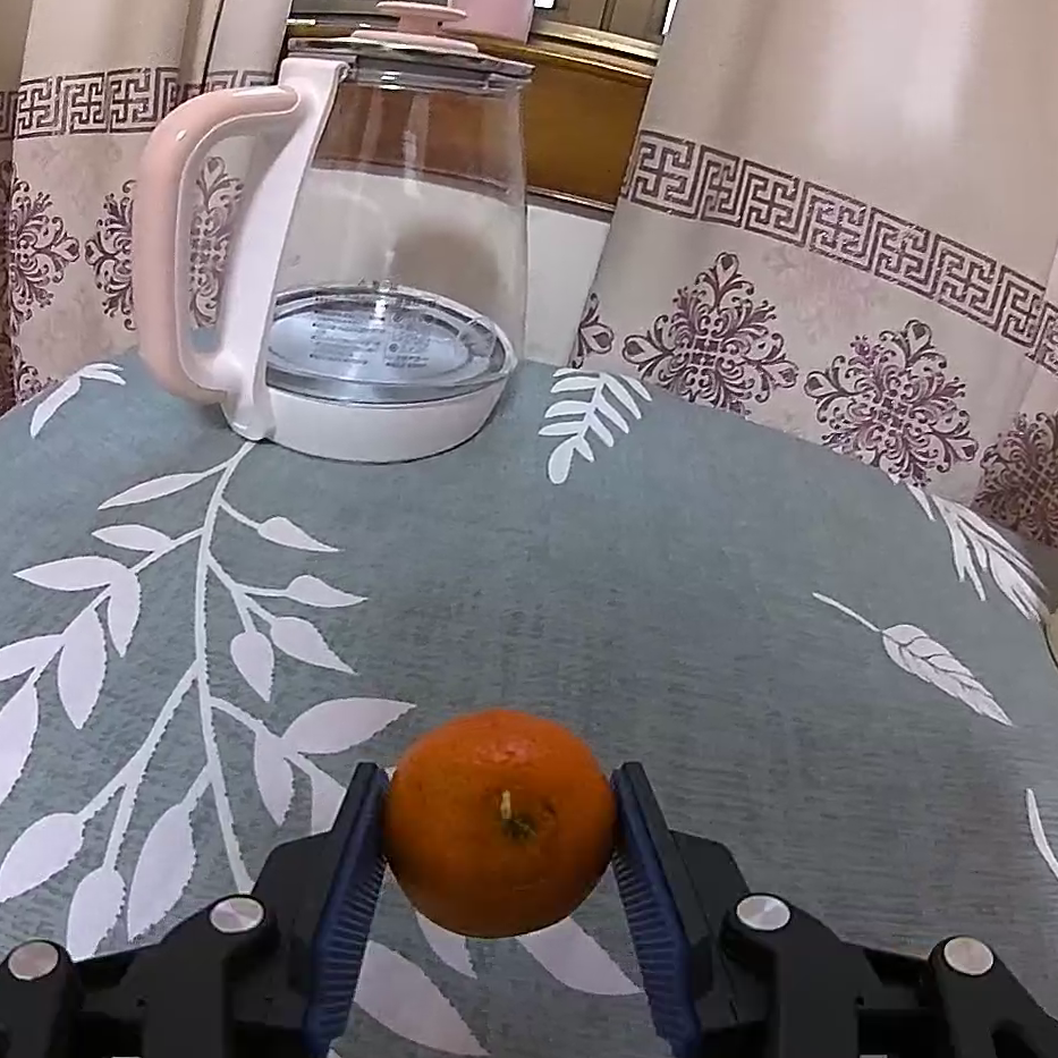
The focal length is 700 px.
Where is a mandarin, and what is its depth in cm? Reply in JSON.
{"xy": [498, 820], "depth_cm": 10.0}
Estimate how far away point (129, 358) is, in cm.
33.7
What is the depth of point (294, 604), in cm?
22.2
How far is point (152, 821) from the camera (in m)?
0.15
